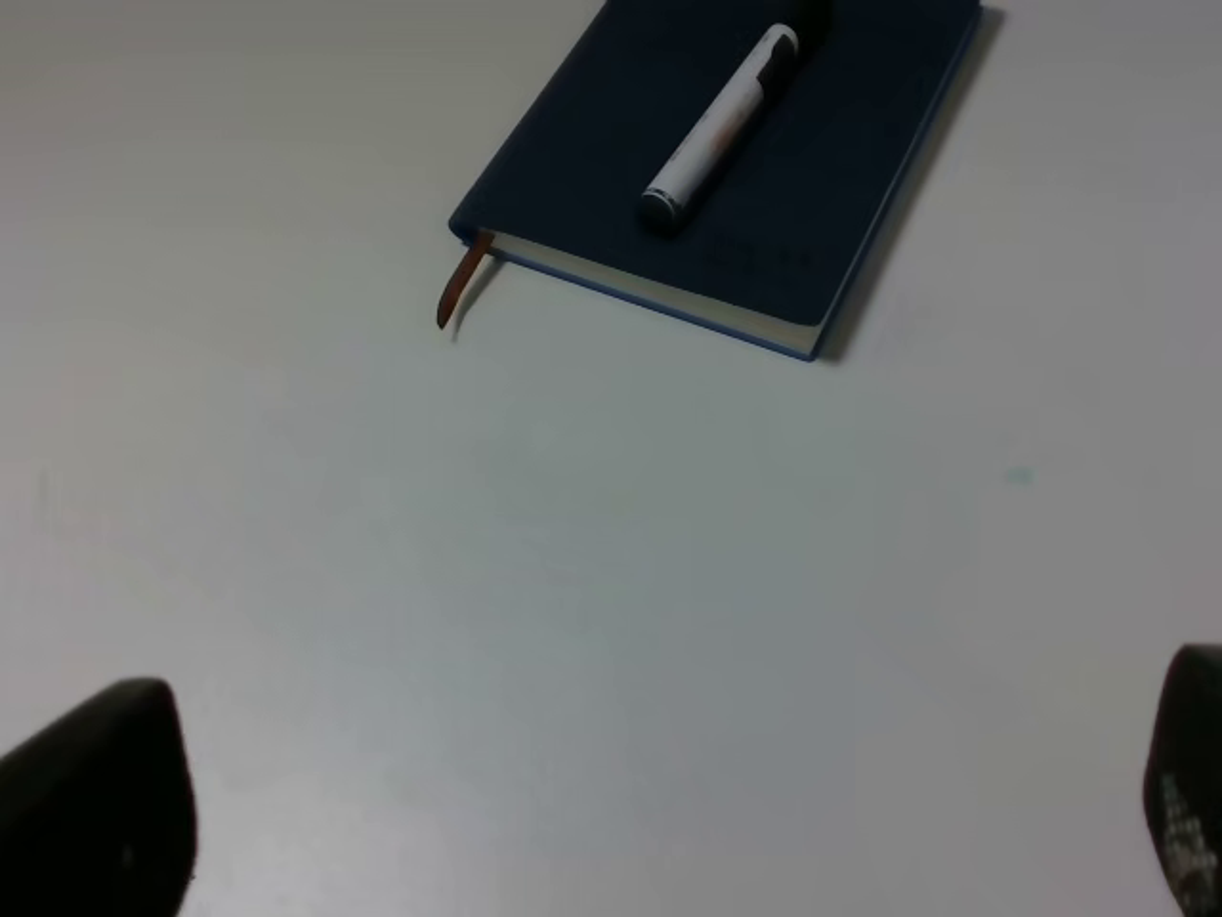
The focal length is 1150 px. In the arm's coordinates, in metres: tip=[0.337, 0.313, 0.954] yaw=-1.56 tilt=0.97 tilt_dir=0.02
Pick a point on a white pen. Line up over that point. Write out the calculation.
White pen: at (720, 127)
Where the gripper would land: below the picture
Gap right in the picture ≈ 0.033 m
Gap up in the picture ≈ 0.301 m
Picture right, in the arm's axes = (cos(yaw), sin(yaw)) = (cos(-1.56), sin(-1.56)) = (0.011, -1.000)
Picture up, in the arm's axes = (-sin(yaw), cos(yaw)) = (1.000, 0.011)
Move = gap right * picture right + gap up * picture up = 0.033 * (0.011, -1.000) + 0.301 * (1.000, 0.011) = (0.301, -0.030) m
Target = tip + move = (0.337, 0.313) + (0.301, -0.030) = (0.638, 0.283) m
Distance to move = sqrt(0.301^2 + (-0.030)^2) = 0.302 m
Lined up already (within 0.02 m)? 0.302 >= 0.02, so no
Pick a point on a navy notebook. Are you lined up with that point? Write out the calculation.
Navy notebook: at (841, 174)
Where the gripper would land: below the picture
Gap right in the picture ≈ 0.079 m
Gap up in the picture ≈ 0.287 m
Picture right, in the arm's axes = (cos(yaw), sin(yaw)) = (cos(-1.56), sin(-1.56)) = (0.011, -1.000)
Picture up, in the arm's axes = (-sin(yaw), cos(yaw)) = (1.000, 0.011)
Move = gap right * picture right + gap up * picture up = 0.079 * (0.011, -1.000) + 0.287 * (1.000, 0.011) = (0.288, -0.076) m
Target = tip + move = (0.337, 0.313) + (0.288, -0.076) = (0.625, 0.237) m
Distance to move = sqrt(0.288^2 + (-0.076)^2) = 0.298 m
Lined up (within 0.02 m)? 0.298 >= 0.02, so no
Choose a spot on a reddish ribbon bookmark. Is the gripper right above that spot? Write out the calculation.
Reddish ribbon bookmark: at (461, 281)
Where the gripper would land: below the picture
Gap right in the picture ≈ -0.064 m
Gap up in the picture ≈ 0.250 m
Picture right, in the arm's axes = (cos(yaw), sin(yaw)) = (cos(-1.56), sin(-1.56)) = (0.011, -1.000)
Picture up, in the arm's axes = (-sin(yaw), cos(yaw)) = (1.000, 0.011)
Move = gap right * picture right + gap up * picture up = -0.064 * (0.011, -1.000) + 0.250 * (1.000, 0.011) = (0.249, 0.067) m
Target = tip + move = (0.337, 0.313) + (0.249, 0.067) = (0.586, 0.380) m
Distance to move = sqrt(0.249^2 + 0.067^2) = 0.258 m
Lined up (within 0.02 m)? 0.258 >= 0.02, so no
